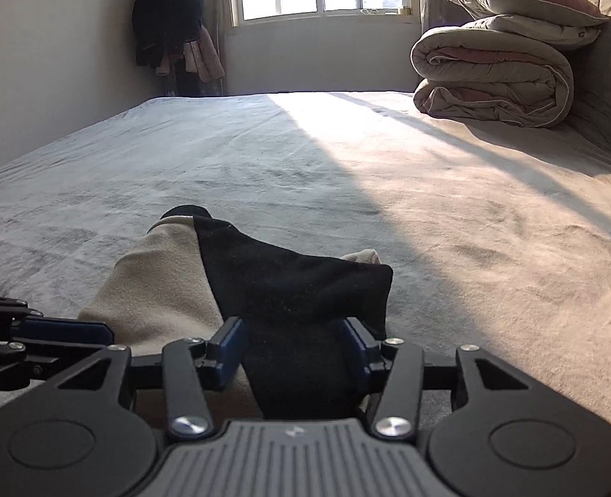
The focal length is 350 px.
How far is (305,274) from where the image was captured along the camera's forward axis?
0.193m

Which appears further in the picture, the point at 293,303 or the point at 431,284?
the point at 431,284

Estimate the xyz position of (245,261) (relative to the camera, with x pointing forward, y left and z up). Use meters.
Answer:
(0.220, 0.039, -0.008)

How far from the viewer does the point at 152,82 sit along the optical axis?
7.758 ft

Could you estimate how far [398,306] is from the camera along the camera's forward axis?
0.828 feet

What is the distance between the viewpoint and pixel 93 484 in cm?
3.6

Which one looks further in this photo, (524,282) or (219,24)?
(219,24)

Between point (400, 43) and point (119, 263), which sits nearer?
point (119, 263)

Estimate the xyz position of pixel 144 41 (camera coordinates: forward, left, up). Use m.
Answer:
(2.024, 1.174, 1.528)

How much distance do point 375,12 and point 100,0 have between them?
1.990 meters

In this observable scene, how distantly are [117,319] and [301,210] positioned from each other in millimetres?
274

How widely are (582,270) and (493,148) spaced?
40.8 cm

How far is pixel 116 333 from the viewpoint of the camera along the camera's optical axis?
0.528ft

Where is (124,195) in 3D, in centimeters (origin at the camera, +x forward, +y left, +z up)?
(49.8, 29.1, 8.5)

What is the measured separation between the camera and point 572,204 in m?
0.369

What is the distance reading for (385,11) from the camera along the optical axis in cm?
204.4

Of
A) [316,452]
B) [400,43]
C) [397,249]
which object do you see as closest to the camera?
[316,452]

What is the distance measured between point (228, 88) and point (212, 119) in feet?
5.815

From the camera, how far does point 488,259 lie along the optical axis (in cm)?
29.7

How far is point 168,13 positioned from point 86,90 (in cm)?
81.8

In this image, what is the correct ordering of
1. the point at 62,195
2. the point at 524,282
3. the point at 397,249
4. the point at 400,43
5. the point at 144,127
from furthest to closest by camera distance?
the point at 400,43, the point at 144,127, the point at 62,195, the point at 397,249, the point at 524,282

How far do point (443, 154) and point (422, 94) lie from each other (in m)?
0.478

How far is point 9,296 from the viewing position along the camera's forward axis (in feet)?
0.899
